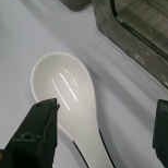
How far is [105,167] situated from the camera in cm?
14.6

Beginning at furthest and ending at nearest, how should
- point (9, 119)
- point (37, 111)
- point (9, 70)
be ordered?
point (9, 70) → point (9, 119) → point (37, 111)

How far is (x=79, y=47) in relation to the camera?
0.681 feet

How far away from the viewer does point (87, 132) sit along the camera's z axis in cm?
16.1

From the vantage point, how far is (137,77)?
17.8cm

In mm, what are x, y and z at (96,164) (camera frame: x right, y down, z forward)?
(8, 51, 148)

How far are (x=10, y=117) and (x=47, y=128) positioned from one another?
0.114 metres

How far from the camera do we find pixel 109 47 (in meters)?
0.200

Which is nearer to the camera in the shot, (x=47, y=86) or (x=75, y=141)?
(x=75, y=141)

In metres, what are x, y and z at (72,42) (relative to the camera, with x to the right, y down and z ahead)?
(-0.010, -0.037, 0.213)

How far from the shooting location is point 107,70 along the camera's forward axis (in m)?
0.188

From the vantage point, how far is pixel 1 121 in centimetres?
18.1

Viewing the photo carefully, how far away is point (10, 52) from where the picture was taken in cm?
22.1

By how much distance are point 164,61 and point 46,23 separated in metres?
0.129

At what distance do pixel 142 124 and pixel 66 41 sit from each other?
4.04 inches

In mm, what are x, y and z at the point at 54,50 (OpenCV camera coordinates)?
(-26, -29, 212)

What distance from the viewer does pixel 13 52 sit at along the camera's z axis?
22.0cm

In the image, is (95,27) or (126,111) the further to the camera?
(95,27)

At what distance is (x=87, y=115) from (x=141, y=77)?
1.92 inches

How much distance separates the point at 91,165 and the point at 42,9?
0.169 m

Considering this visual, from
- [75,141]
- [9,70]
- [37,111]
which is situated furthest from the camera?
[9,70]

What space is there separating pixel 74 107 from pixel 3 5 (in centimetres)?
16.0

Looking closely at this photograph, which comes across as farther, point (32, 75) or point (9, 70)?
point (9, 70)
